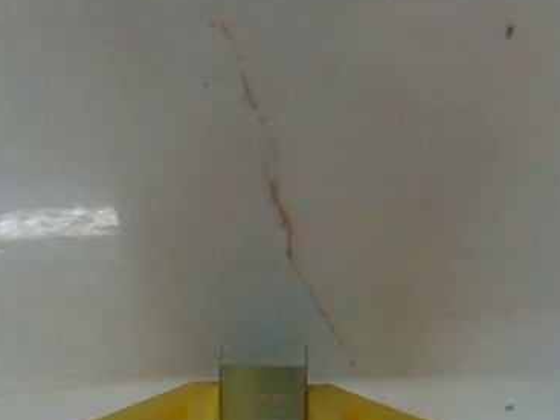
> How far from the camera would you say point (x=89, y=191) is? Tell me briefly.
The camera is separated from point (x=89, y=191) by 3.4 in.
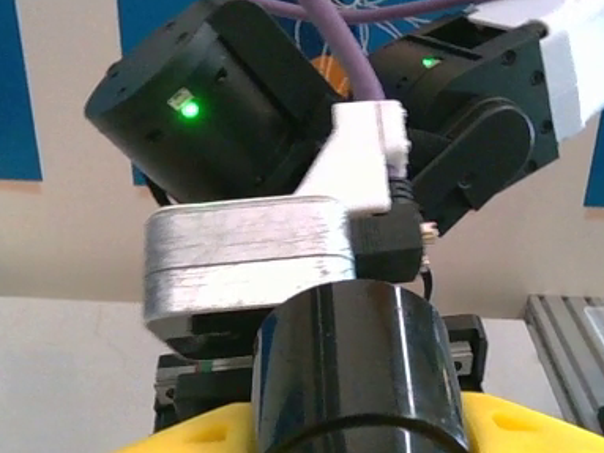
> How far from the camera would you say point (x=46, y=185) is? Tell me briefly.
The camera is separated from point (x=46, y=185) by 30.6 in.
